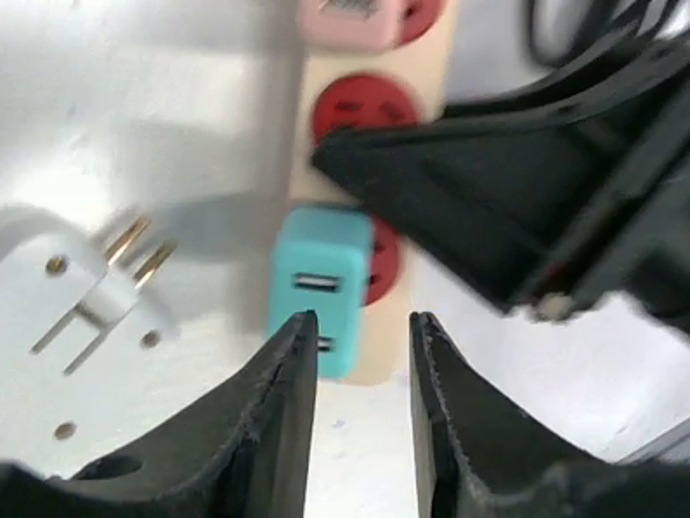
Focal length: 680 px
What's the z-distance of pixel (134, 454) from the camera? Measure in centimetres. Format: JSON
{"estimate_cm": 8.0}
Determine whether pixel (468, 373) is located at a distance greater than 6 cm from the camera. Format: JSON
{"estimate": true}
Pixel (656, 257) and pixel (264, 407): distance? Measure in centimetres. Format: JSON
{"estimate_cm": 16.8}
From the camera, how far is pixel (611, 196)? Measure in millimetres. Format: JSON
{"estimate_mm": 197}
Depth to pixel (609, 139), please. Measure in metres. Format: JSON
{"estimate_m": 0.194}
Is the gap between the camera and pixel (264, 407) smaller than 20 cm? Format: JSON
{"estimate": true}
